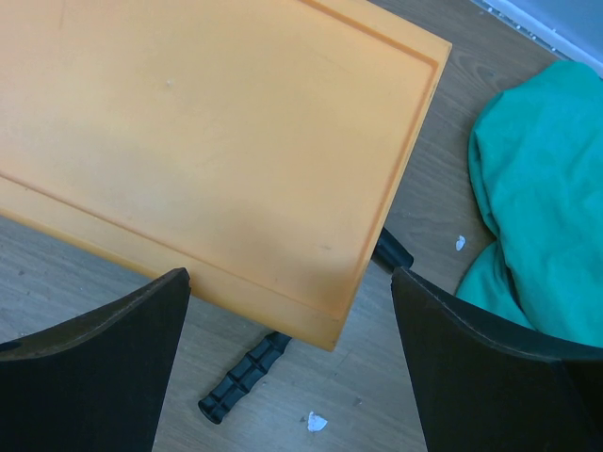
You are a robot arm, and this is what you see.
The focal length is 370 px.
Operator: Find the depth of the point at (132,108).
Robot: About 16.3cm.
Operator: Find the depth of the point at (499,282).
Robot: About 31.4cm.
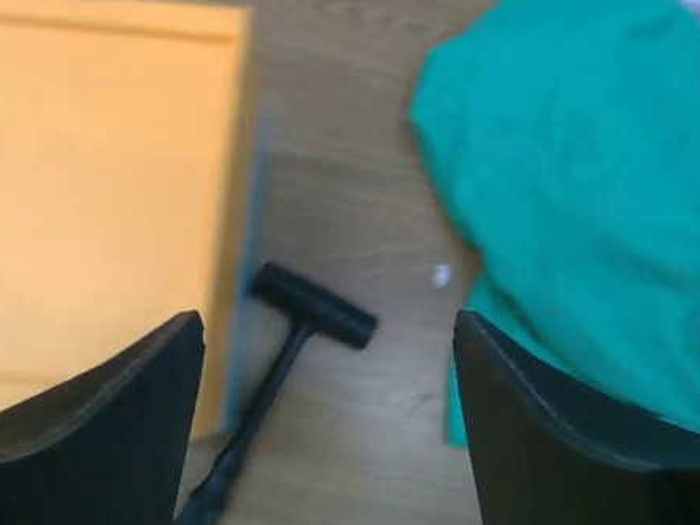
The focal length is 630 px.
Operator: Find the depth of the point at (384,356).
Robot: About 36.5cm.
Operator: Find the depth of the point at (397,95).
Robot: About 40.0cm.
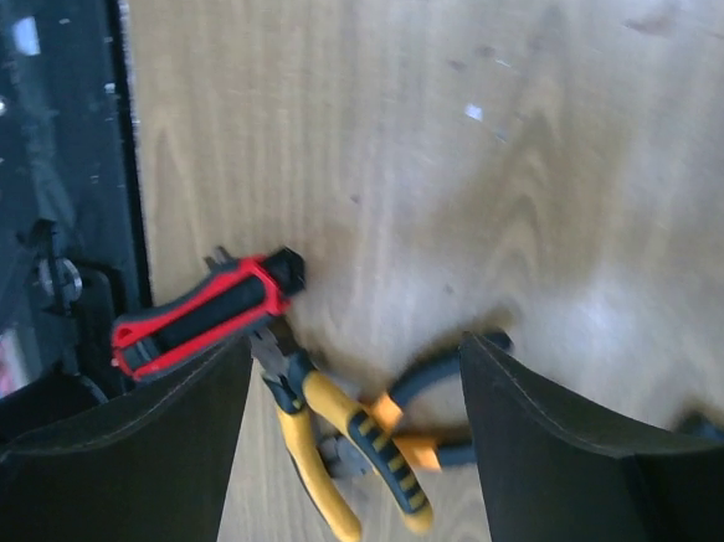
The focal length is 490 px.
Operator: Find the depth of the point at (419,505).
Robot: About 20.8cm.
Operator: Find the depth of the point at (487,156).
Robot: About 18.4cm.
